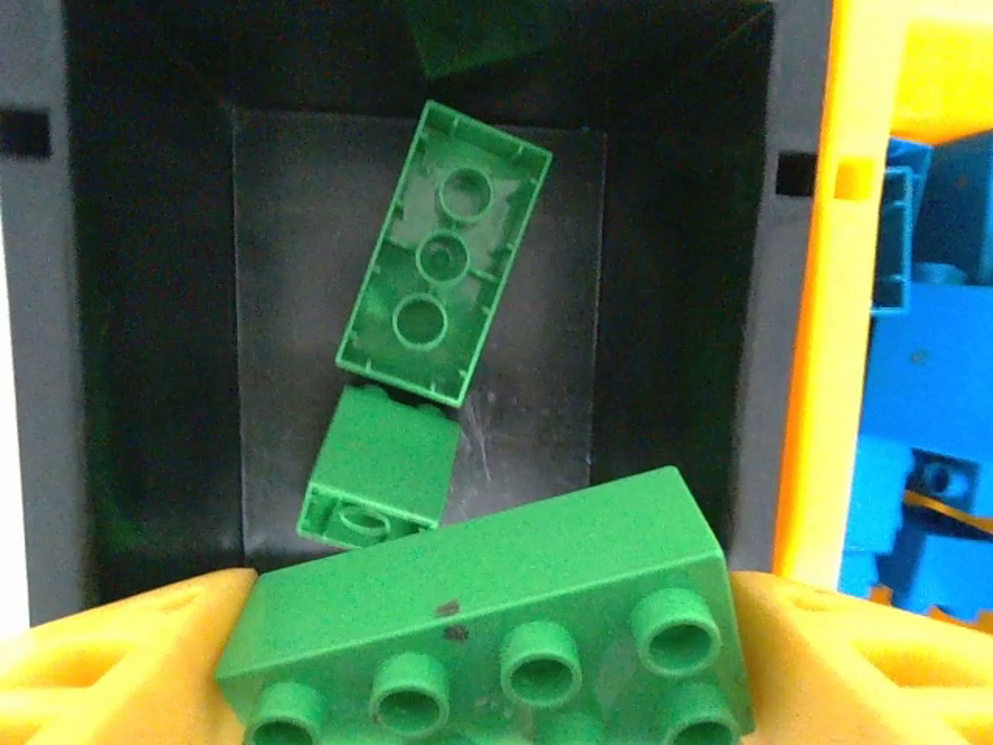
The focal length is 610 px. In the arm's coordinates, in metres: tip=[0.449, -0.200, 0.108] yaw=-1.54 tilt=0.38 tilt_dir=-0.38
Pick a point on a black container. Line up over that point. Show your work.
Black container: pixel (202, 159)
Where the gripper would land: (492, 605)
Gap right in the picture ~ -0.055 m
Gap up in the picture ~ 0.079 m
Picture right, in the arm's axes = (cos(yaw), sin(yaw)) = (cos(-1.54), sin(-1.54)) = (0.031, -1.000)
Picture up, in the arm's axes = (-sin(yaw), cos(yaw)) = (1.000, 0.031)
Move = gap right * picture right + gap up * picture up = -0.055 * (0.031, -1.000) + 0.079 * (1.000, 0.031) = (0.077, 0.057) m
New position = tip + move = (0.449, -0.200) + (0.077, 0.057) = (0.526, -0.143) m
Length of the move = sqrt(0.077**2 + 0.057**2) = 0.096 m
Lined up already (within 0.02 m)? 0.096 >= 0.02, so no
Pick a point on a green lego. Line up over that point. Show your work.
Green lego: pixel (377, 488)
Where the gripper would land: (492, 605)
Gap right in the picture ~ -0.018 m
Gap up in the picture ~ 0.005 m
Picture right, in the arm's axes = (cos(yaw), sin(yaw)) = (cos(-1.54), sin(-1.54)) = (0.031, -1.000)
Picture up, in the arm's axes = (-sin(yaw), cos(yaw)) = (1.000, 0.031)
Move = gap right * picture right + gap up * picture up = -0.018 * (0.031, -1.000) + 0.005 * (1.000, 0.031) = (0.004, 0.018) m
New position = tip + move = (0.449, -0.200) + (0.004, 0.018) = (0.453, -0.182) m
Length of the move = sqrt(0.004**2 + 0.018**2) = 0.018 m
Lined up already (within 0.02 m)? 0.018 < 0.02, so yes
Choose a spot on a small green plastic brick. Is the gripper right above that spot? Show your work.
Small green plastic brick: pixel (470, 179)
Where the gripper would land: (492, 605)
Gap right in the picture ~ 0.005 m, after correcting for the viewing angle (in raw pixels, the point is left of the landing spot)
Gap up in the picture ~ 0.076 m
Picture right, in the arm's axes = (cos(yaw), sin(yaw)) = (cos(-1.54), sin(-1.54)) = (0.031, -1.000)
Picture up, in the arm's axes = (-sin(yaw), cos(yaw)) = (1.000, 0.031)
Move = gap right * picture right + gap up * picture up = 0.005 * (0.031, -1.000) + 0.076 * (1.000, 0.031) = (0.076, -0.003) m
New position = tip + move = (0.449, -0.200) + (0.076, -0.003) = (0.525, -0.203) m
Length of the move = sqrt(0.076**2 + (-0.003)**2) = 0.076 m
Lined up (within 0.02 m)? 0.076 >= 0.02, so no
